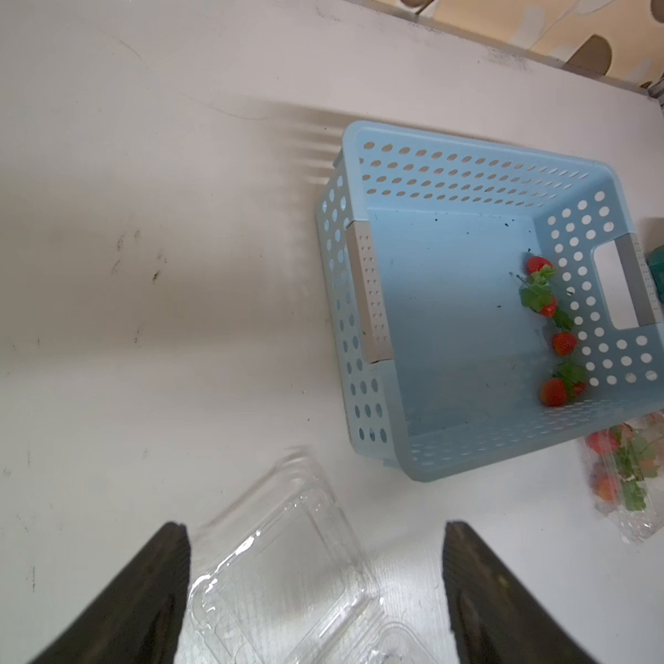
The gripper should point straight at the blue basket at (466, 166). How far must it move in each in-plane direction? 12.2 cm right, then 6.3 cm up.
How much does the wrist need to advance for the fingertips to be even with the blue basket at (466, 166)? 26.5 cm.
